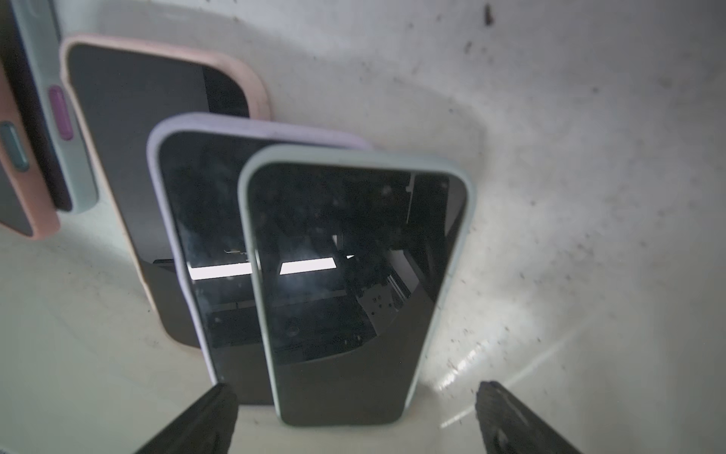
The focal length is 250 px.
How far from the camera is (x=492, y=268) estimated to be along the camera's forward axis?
102 mm

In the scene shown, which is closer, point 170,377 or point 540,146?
point 540,146

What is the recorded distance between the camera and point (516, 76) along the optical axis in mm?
72

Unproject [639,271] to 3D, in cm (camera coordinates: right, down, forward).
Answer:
(9.4, 1.0, 8.5)

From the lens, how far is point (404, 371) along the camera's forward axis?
129 millimetres

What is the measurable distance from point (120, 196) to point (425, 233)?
14.0cm

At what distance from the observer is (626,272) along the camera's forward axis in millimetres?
87

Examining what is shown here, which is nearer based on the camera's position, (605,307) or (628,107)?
(628,107)

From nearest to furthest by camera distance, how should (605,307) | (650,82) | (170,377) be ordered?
(650,82)
(605,307)
(170,377)

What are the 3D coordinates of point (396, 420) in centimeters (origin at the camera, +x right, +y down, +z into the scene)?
(2.3, 10.2, 15.3)

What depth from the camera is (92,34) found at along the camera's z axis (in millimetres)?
89

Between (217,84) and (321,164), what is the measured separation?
0.046 m

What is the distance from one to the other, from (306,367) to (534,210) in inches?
4.66

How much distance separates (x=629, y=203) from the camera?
0.079 m

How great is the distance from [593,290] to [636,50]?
0.230 ft

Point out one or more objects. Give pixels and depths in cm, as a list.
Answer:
- lilac-cased phone (184,220): 9.4 cm

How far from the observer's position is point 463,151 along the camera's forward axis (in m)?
0.085

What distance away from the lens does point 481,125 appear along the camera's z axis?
8.0 centimetres
